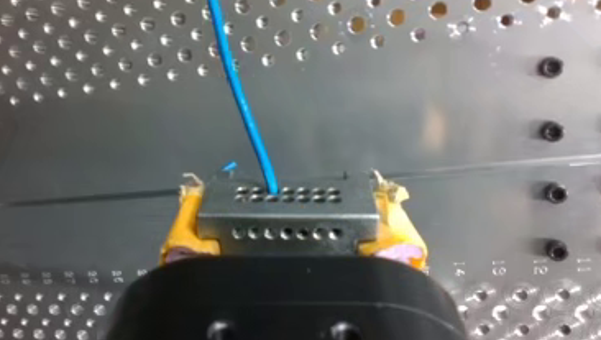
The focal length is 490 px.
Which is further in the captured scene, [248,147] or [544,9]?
[248,147]

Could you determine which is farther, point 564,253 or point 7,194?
point 7,194

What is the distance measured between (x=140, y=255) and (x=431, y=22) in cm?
24.6

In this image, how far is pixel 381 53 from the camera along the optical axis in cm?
27.7

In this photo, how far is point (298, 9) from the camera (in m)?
0.285

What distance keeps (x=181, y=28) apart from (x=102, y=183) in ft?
0.408

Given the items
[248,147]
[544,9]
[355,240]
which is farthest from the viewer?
[248,147]

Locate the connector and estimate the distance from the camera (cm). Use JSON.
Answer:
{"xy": [284, 225], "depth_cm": 11.5}

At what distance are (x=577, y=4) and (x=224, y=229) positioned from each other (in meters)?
0.221

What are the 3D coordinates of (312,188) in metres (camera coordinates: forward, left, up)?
(0.126, -0.003, -0.005)

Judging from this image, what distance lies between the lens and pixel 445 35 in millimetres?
265

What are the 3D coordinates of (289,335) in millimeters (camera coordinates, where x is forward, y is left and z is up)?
(73, 2, -25)

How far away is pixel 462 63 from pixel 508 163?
59 mm

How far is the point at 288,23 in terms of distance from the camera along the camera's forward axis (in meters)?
0.288

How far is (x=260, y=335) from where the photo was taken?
0.239 ft

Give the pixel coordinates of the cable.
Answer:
(238, 96)

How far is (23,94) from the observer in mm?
351

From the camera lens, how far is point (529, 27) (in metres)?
0.254

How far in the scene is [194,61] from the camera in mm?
309
